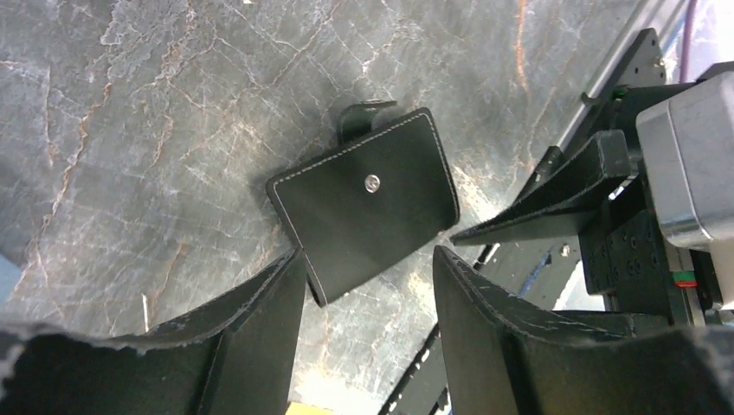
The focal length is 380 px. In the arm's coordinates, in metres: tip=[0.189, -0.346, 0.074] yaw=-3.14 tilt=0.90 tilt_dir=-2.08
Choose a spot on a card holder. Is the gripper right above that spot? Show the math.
Card holder: at (363, 203)
Going straight down, the gripper lands at: (318, 234)
Error right in the image ≈ 0.025 m
Error up in the image ≈ 0.014 m
Image right, in the arm's axes = (cos(yaw), sin(yaw)) = (cos(-3.14), sin(-3.14)) = (-1.000, -0.002)
Image up, in the arm's axes = (-sin(yaw), cos(yaw)) = (0.002, -1.000)
Move = error right * image right + error up * image up = 0.025 * (-1.000, -0.002) + 0.014 * (0.002, -1.000) = (-0.025, -0.014) m
Target = tip + move = (0.189, -0.346) + (-0.025, -0.014) = (0.164, -0.360) m
Distance to move = sqrt((-0.025)^2 + (-0.014)^2) = 0.029 m
Lined up (within 0.02 m)? 0.029 >= 0.02, so no
